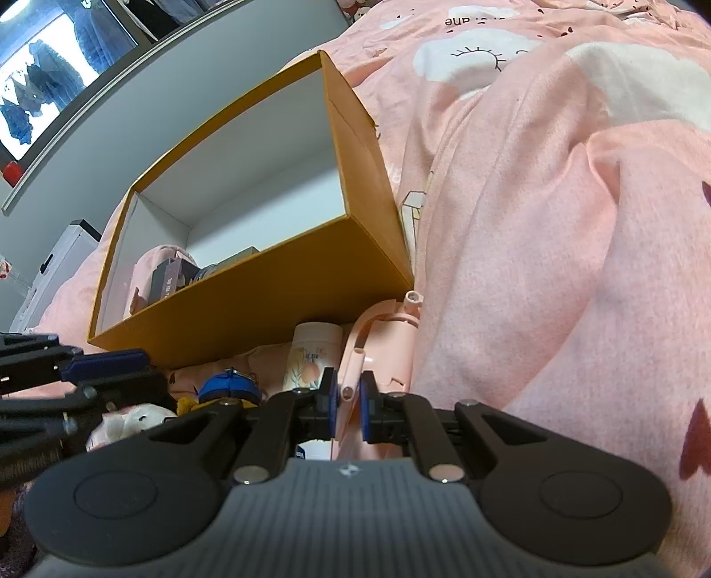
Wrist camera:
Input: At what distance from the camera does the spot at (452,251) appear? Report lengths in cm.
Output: 16.7
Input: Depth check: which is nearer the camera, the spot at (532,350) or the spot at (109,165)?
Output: spot at (532,350)
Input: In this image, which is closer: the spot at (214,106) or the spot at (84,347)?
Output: spot at (84,347)
